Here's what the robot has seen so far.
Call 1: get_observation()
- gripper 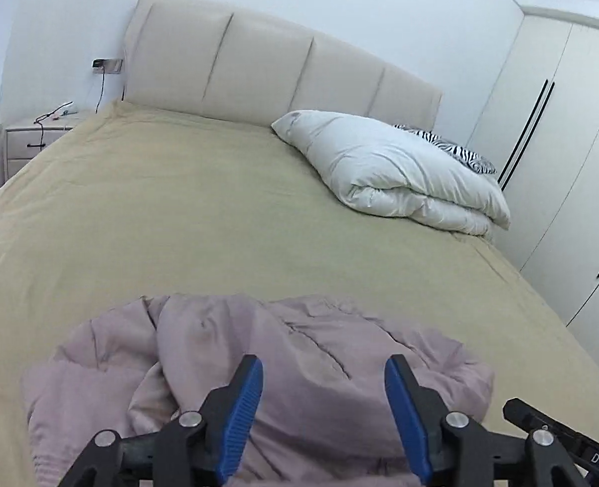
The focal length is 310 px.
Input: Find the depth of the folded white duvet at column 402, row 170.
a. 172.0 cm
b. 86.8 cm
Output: b. 86.8 cm
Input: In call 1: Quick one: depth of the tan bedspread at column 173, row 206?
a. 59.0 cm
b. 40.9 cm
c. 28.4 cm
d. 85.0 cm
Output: a. 59.0 cm
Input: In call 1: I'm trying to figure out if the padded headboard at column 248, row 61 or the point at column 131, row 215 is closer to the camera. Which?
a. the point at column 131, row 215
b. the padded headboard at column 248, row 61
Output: a. the point at column 131, row 215
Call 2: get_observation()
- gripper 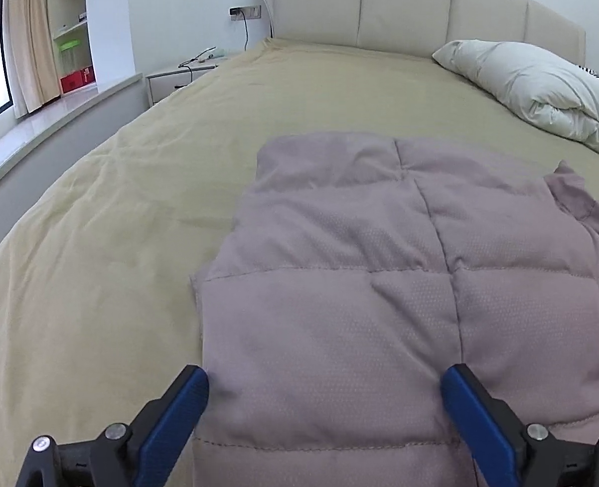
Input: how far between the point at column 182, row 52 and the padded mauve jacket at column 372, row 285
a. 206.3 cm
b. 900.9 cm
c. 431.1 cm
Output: a. 206.3 cm
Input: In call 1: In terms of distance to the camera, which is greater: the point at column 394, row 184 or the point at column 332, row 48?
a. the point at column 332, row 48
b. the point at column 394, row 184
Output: a. the point at column 332, row 48
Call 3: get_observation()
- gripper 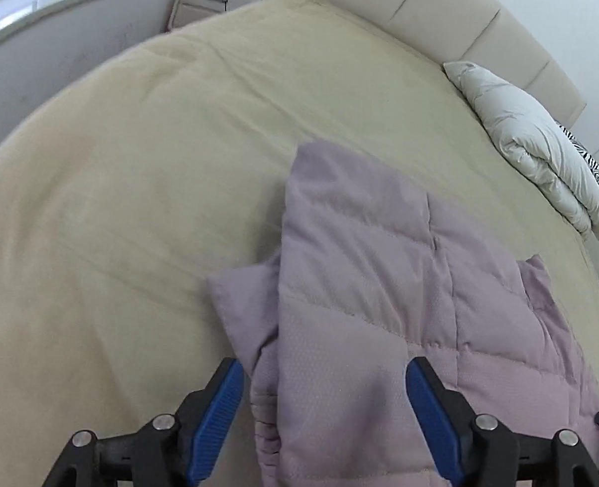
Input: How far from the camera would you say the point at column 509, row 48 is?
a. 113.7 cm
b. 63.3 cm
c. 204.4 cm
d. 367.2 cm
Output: a. 113.7 cm
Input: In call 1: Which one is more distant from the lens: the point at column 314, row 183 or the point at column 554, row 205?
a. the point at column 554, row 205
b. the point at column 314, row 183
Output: a. the point at column 554, row 205
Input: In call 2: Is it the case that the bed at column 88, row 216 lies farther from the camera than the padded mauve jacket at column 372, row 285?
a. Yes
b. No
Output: a. Yes
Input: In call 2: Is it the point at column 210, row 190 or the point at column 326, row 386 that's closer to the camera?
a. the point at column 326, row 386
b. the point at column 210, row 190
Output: a. the point at column 326, row 386
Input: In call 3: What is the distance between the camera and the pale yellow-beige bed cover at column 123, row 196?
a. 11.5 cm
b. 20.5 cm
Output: b. 20.5 cm
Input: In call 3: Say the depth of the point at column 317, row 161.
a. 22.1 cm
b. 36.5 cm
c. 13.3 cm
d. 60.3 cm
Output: a. 22.1 cm
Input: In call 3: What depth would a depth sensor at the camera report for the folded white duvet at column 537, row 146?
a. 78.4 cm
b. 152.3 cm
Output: a. 78.4 cm
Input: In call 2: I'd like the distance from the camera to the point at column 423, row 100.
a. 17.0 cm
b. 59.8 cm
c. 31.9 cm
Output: b. 59.8 cm
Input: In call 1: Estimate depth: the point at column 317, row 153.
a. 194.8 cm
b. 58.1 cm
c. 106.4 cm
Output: c. 106.4 cm
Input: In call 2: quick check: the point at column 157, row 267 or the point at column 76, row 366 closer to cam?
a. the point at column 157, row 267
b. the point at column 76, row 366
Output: b. the point at column 76, row 366
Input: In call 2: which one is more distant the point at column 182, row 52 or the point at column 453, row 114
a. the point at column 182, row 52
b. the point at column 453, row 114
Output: a. the point at column 182, row 52
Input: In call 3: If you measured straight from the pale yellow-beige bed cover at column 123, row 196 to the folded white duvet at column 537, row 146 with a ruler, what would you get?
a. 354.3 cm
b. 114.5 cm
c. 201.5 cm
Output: b. 114.5 cm
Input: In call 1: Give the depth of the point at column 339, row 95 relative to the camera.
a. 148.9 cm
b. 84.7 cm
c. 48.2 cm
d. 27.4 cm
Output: a. 148.9 cm
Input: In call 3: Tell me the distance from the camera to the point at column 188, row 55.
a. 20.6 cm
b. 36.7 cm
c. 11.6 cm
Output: b. 36.7 cm
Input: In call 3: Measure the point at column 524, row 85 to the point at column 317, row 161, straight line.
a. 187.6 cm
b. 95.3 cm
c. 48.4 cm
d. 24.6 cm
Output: a. 187.6 cm
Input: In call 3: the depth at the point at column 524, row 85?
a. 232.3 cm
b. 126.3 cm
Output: b. 126.3 cm
